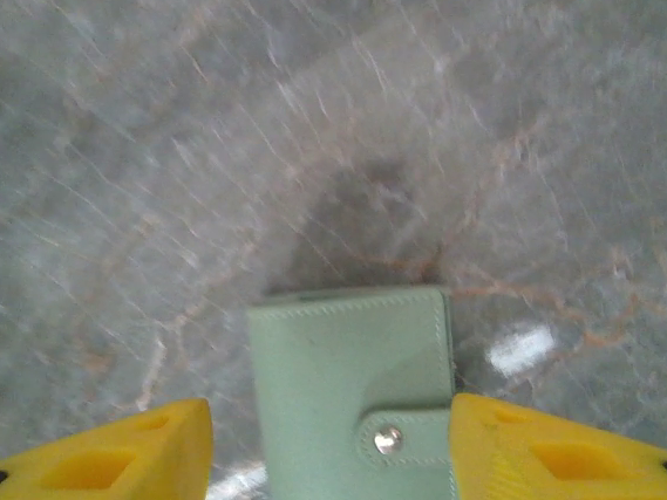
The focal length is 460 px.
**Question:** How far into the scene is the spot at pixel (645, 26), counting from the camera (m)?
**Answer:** around 0.160 m

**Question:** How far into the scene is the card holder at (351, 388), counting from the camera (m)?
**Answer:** around 0.165 m

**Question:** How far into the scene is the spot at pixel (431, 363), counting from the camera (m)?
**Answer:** around 0.163 m

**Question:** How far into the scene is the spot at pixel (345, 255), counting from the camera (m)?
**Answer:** around 0.180 m

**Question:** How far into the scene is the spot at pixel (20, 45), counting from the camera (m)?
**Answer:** around 0.180 m

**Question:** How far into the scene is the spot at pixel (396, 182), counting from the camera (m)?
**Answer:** around 0.175 m

